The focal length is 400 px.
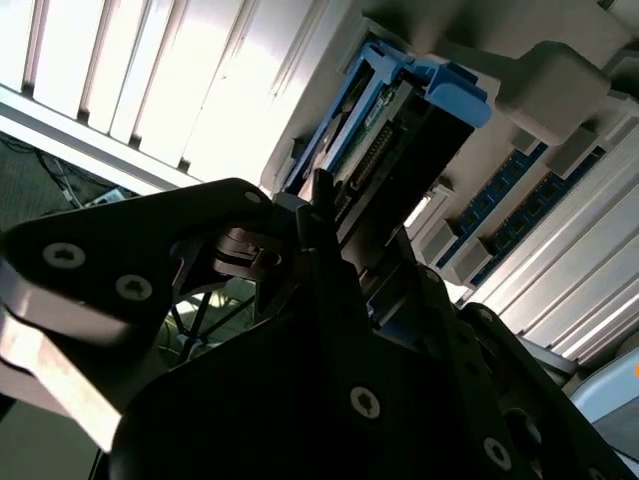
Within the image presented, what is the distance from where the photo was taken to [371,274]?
136mm

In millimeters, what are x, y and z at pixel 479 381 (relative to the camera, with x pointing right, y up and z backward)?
(34, -31, -84)

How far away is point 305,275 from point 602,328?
42.4cm

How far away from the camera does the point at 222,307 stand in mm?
1447

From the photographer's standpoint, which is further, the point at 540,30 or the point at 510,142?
the point at 510,142

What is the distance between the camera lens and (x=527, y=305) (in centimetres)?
38.1

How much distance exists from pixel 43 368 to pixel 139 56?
10.39 inches

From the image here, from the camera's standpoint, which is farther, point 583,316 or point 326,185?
point 583,316

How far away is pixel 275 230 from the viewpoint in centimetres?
11.3

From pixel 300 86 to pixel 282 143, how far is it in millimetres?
43

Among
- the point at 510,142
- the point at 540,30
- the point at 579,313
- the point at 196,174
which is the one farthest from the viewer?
the point at 579,313

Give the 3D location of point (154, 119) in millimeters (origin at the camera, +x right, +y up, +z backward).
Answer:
(-123, 89, -295)

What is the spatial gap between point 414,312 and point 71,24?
0.296 m

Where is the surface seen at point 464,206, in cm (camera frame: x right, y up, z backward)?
(11.7, 2.5, -31.5)

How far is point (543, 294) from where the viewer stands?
0.375 metres

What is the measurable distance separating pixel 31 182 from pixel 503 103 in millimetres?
1453

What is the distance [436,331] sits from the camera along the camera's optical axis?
0.098m

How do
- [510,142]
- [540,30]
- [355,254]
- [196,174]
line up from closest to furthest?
1. [355,254]
2. [540,30]
3. [510,142]
4. [196,174]

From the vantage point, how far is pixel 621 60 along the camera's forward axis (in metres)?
0.255

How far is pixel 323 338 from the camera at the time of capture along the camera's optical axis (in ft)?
0.247

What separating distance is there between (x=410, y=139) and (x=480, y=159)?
207mm

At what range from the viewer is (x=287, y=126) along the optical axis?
0.964ft

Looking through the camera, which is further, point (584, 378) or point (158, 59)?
point (584, 378)
